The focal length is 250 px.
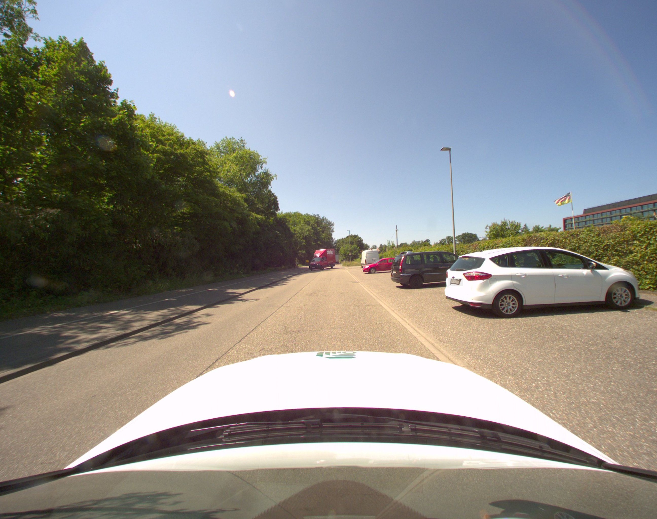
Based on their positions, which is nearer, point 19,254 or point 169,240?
point 19,254

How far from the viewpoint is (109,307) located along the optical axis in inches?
359

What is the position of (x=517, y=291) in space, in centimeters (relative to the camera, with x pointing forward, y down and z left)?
(576, 77, -432)

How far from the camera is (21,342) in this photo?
5258 millimetres

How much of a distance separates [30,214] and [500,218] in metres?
22.5

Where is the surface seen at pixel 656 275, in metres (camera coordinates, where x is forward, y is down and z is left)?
(6.71, 0.47, -8.83)

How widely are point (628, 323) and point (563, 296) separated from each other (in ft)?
4.03

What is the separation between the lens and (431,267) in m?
11.8

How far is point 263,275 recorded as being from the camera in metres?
28.3

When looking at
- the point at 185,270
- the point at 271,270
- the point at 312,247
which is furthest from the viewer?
the point at 312,247

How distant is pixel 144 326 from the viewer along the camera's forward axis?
21.3 ft

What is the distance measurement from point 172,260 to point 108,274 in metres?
4.47

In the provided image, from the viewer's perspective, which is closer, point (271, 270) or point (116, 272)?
point (116, 272)

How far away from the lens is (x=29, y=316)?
7.62m

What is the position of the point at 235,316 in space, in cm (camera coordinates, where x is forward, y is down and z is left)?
(736, 173, 291)

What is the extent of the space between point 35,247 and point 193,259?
9.78 m

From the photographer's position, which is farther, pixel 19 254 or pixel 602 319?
pixel 19 254

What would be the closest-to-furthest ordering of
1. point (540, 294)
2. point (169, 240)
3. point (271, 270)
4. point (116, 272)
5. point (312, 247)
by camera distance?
point (540, 294) < point (116, 272) < point (169, 240) < point (271, 270) < point (312, 247)

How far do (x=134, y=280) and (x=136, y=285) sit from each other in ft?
3.62

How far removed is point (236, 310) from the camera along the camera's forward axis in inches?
320

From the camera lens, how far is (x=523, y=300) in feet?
18.7

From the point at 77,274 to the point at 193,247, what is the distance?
5851mm

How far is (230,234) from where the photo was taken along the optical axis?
23.2 m
